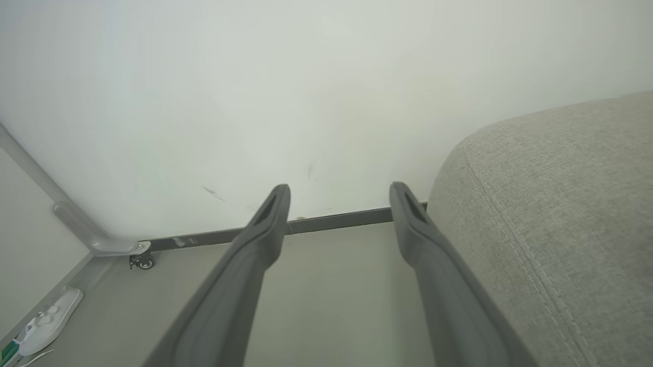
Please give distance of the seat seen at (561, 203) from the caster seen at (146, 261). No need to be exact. The distance is about 89 cm.
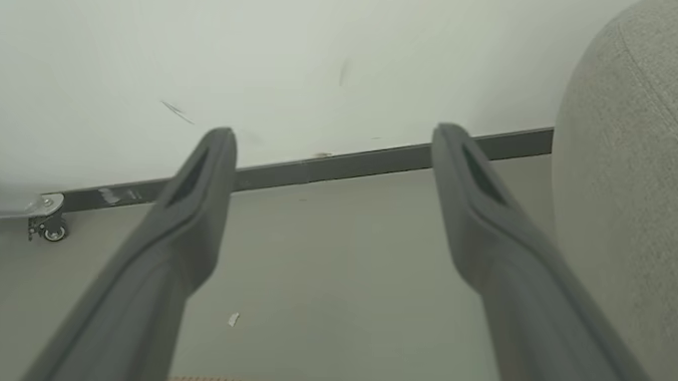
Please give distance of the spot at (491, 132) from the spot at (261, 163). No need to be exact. The distance is about 34 cm.
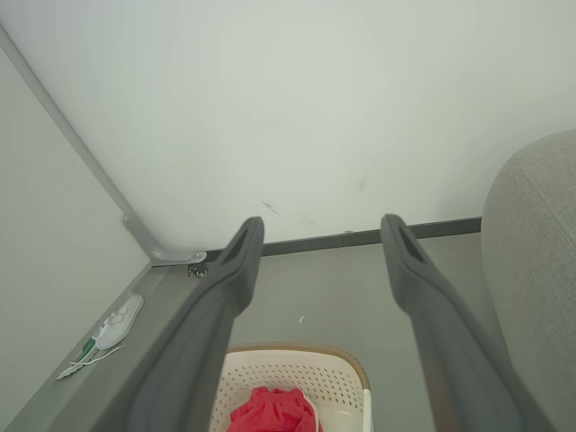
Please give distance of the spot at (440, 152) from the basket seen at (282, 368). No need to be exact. The distance is about 51 cm.
